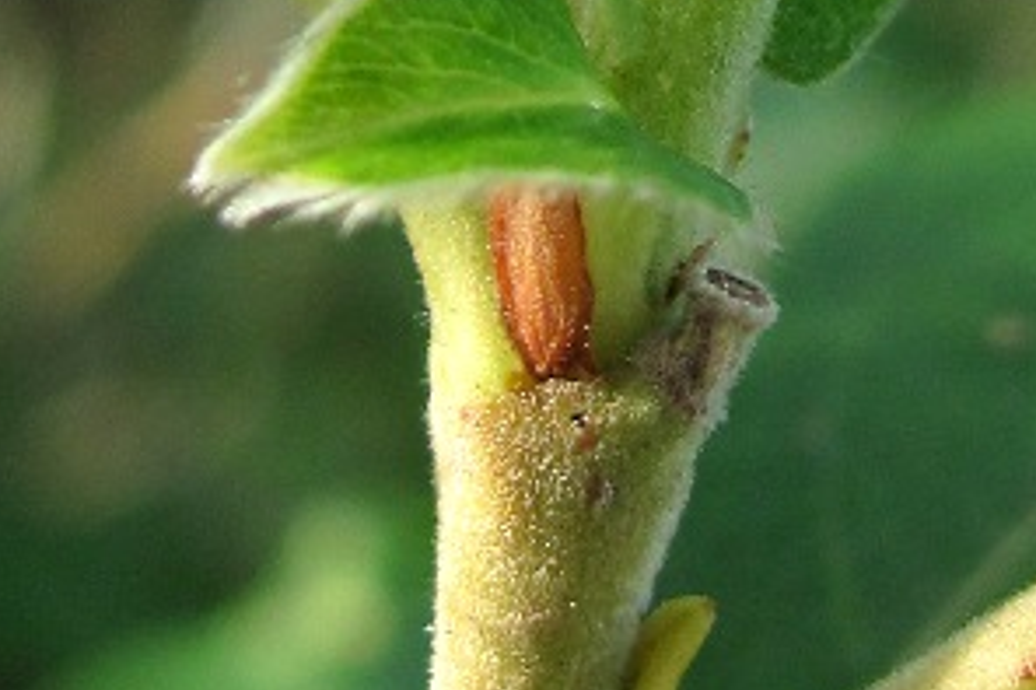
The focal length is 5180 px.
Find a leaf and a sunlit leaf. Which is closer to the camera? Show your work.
Leaf: pixel (918, 513), depth ≈ 15.9 cm
Sunlit leaf: pixel (439, 99), depth ≈ 10.9 cm
Depths: 10.9 < 15.9
Answer: sunlit leaf
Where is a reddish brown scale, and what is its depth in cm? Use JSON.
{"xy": [544, 278], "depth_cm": 11.8}
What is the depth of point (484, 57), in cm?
11.1
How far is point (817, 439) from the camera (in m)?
0.162
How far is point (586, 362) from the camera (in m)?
0.118
